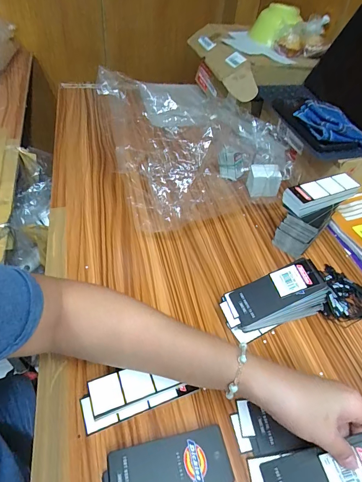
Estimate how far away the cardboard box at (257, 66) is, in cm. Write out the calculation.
Edge pixels: (194, 33), (302, 83)
True span: about 27.8 cm
Apparent span = sqrt((302 - 194)^2 + (83 - 33)^2) = 119 px
Focal length: about 320 px
Depth = focal length * true span / apparent span = 320 * 27.8 / 119 = 74.8 cm
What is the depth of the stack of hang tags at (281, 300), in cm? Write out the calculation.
Edge pixels: (227, 324), (324, 279)
True span: about 13.5 cm
Apparent span = sqrt((324 - 227)^2 + (324 - 279)^2) = 107 px
Depth = focal length * true span / apparent span = 320 * 13.5 / 107 = 40.4 cm
